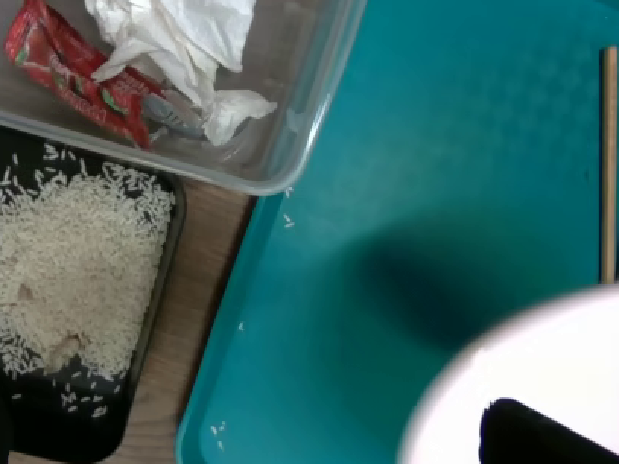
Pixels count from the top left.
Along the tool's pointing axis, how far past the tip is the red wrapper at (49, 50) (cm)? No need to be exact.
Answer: Around 20 cm to go.
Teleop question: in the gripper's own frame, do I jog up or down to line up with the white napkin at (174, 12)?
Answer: Shift up.
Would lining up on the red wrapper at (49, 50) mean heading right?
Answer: No.
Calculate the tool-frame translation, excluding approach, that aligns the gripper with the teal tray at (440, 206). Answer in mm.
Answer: Shift 126 mm to the right and 50 mm down.
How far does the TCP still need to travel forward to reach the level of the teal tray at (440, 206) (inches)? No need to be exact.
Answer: 9 in forward.
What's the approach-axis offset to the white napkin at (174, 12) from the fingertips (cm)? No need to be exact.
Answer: Something like 21 cm.
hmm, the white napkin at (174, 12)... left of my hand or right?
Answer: I'd say left.
